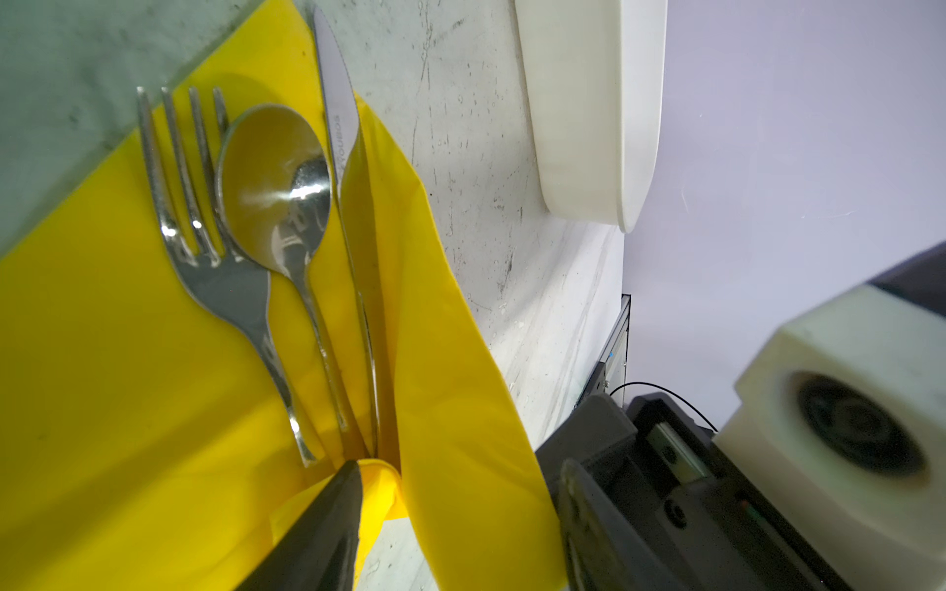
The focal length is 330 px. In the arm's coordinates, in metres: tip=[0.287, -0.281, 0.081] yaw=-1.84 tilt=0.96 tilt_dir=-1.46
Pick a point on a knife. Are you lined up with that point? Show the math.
Knife: at (350, 158)
Going straight down, the gripper lands at: (332, 414)
Error right in the image: about 0.013 m
Error up in the image: about 0.092 m
Image right, in the arm's axes = (cos(yaw), sin(yaw)) = (cos(-1.84), sin(-1.84)) = (-0.266, -0.964)
Image up, in the arm's axes = (-sin(yaw), cos(yaw)) = (0.964, -0.266)
Move = error right * image right + error up * image up = 0.013 * (-0.266, -0.964) + 0.092 * (0.964, -0.266) = (0.085, -0.037) m
New position = tip + move = (0.287, -0.281) + (0.085, -0.037) = (0.372, -0.318) m
Distance to move = sqrt(0.085^2 + (-0.037)^2) = 0.093 m
Lined up (within 0.02 m)? 0.093 >= 0.02, so no
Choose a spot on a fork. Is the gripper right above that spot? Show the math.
Fork: at (228, 284)
Going straight down, the gripper lands at: (332, 414)
Error right in the image: about -0.031 m
Error up in the image: about 0.052 m
Image right, in the arm's axes = (cos(yaw), sin(yaw)) = (cos(-1.84), sin(-1.84)) = (-0.266, -0.964)
Image up, in the arm's axes = (-sin(yaw), cos(yaw)) = (0.964, -0.266)
Move = error right * image right + error up * image up = -0.031 * (-0.266, -0.964) + 0.052 * (0.964, -0.266) = (0.058, 0.016) m
New position = tip + move = (0.287, -0.281) + (0.058, 0.016) = (0.345, -0.265) m
Distance to move = sqrt(0.058^2 + 0.016^2) = 0.060 m
Lined up (within 0.02 m)? 0.060 >= 0.02, so no
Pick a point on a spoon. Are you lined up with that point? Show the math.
Spoon: at (274, 181)
Going straight down, the gripper lands at: (332, 414)
Error right in the image: about -0.020 m
Error up in the image: about 0.080 m
Image right, in the arm's axes = (cos(yaw), sin(yaw)) = (cos(-1.84), sin(-1.84)) = (-0.266, -0.964)
Image up, in the arm's axes = (-sin(yaw), cos(yaw)) = (0.964, -0.266)
Move = error right * image right + error up * image up = -0.020 * (-0.266, -0.964) + 0.080 * (0.964, -0.266) = (0.082, -0.002) m
New position = tip + move = (0.287, -0.281) + (0.082, -0.002) = (0.369, -0.283) m
Distance to move = sqrt(0.082^2 + (-0.002)^2) = 0.082 m
Lined up (within 0.02 m)? 0.082 >= 0.02, so no
